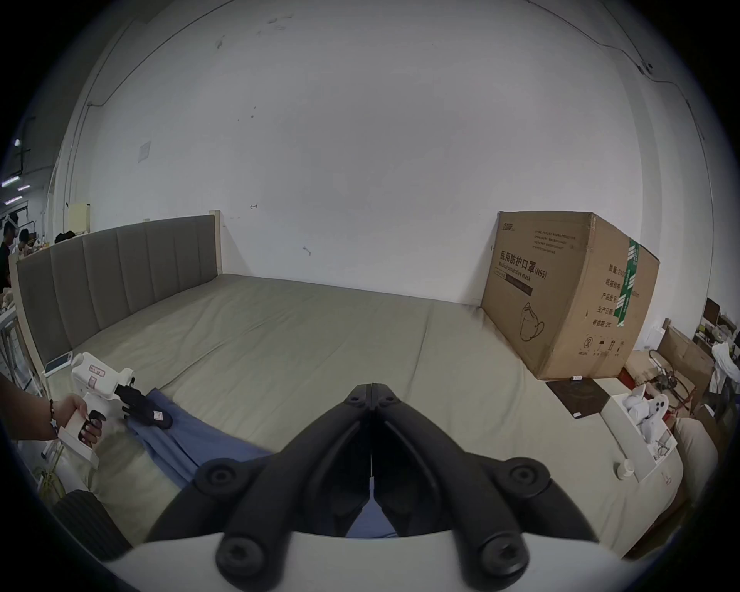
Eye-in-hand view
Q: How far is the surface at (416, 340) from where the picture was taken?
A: Roughly 66.7 cm
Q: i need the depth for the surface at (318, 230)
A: Roughly 103.0 cm
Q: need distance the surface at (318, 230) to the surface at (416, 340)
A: Roughly 71.3 cm
